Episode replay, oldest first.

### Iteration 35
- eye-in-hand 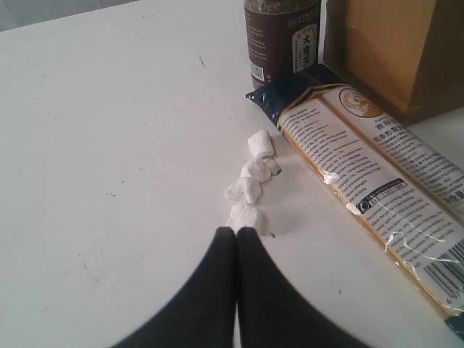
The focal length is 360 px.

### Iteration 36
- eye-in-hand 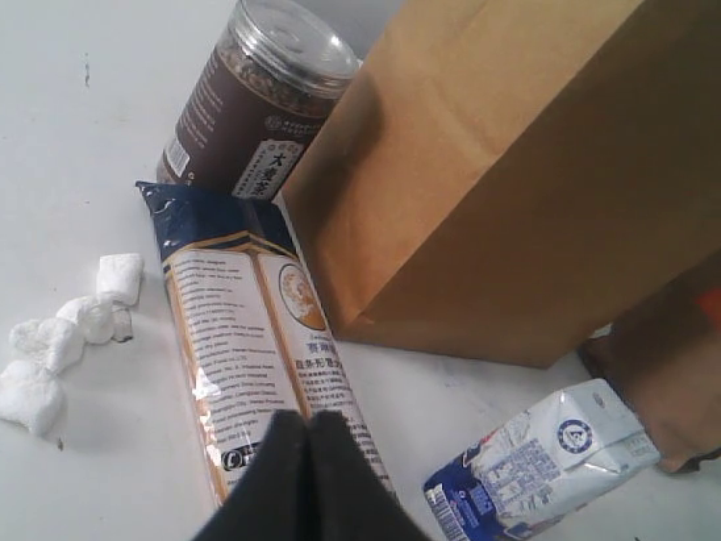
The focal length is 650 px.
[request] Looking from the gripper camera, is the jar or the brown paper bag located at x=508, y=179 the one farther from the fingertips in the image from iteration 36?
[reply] jar
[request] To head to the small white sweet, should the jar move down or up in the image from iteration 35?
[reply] down
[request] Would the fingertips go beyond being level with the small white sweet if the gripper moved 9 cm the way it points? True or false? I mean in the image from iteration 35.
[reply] false
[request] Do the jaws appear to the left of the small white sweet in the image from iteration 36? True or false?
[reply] false
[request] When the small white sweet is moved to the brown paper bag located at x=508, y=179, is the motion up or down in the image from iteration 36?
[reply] up
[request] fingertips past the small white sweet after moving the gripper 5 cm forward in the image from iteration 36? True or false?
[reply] false
